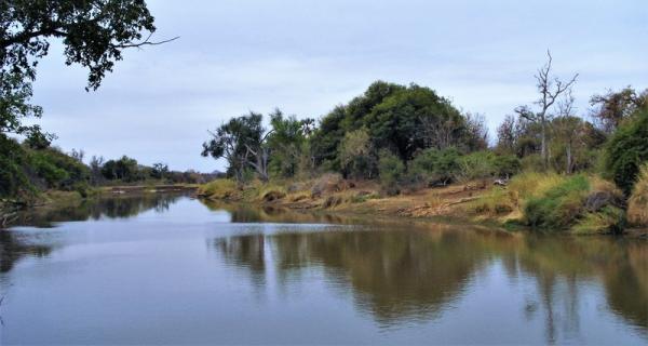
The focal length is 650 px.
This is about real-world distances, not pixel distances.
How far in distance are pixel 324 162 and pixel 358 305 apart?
137ft

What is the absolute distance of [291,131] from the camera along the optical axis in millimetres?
66312

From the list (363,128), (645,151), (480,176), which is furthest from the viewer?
(363,128)

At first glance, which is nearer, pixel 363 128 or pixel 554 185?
pixel 554 185

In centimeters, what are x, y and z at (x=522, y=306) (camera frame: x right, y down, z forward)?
(353, 238, 1151)

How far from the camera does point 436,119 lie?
4588 centimetres

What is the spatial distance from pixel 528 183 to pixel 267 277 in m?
15.1

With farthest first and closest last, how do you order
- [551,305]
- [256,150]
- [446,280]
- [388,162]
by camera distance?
1. [256,150]
2. [388,162]
3. [446,280]
4. [551,305]

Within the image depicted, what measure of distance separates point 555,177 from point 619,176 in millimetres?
3630

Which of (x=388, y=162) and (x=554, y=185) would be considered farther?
(x=388, y=162)

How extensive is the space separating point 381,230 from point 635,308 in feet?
49.0

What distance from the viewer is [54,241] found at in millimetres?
24141

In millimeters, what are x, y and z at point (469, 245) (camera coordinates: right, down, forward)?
(4524, 2271, 20125)

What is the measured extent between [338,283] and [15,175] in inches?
672

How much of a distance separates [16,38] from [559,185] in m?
19.8

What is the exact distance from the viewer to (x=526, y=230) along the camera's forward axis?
23.8m

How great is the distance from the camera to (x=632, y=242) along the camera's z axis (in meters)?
19.3

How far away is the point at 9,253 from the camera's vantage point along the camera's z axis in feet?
66.1

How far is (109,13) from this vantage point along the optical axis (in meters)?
8.97

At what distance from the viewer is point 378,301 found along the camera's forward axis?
39.9 feet

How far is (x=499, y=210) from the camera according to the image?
89.2 ft

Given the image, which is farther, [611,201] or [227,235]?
[227,235]

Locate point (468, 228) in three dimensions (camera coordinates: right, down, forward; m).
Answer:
(5.72, 2.21, 25.64)
